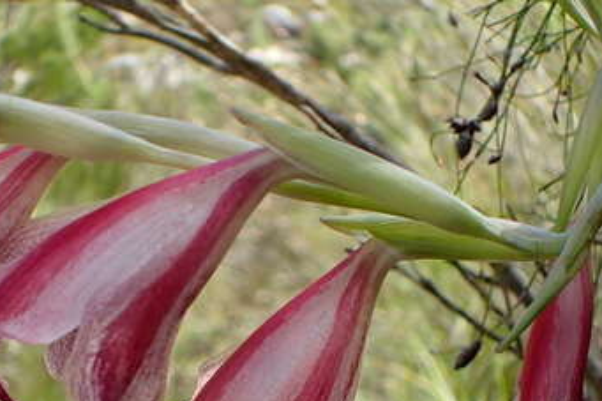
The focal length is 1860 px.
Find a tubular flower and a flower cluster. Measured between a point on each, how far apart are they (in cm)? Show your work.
Tubular flower: pixel (120, 288), depth ≈ 29.1 cm
Flower cluster: pixel (173, 257), depth ≈ 29.3 cm
Gap in the image plane ≈ 1.0 cm
Depth gap = 29.3 - 29.1 = 0.2 cm
Total distance = √(gap in the image plane² + depth gap²) = √(1.0² + 0.2²) = 1.0 cm
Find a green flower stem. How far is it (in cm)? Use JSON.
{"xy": [216, 145], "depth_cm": 30.6}
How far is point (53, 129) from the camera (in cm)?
29.9
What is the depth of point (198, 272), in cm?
29.6
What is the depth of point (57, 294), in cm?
29.4
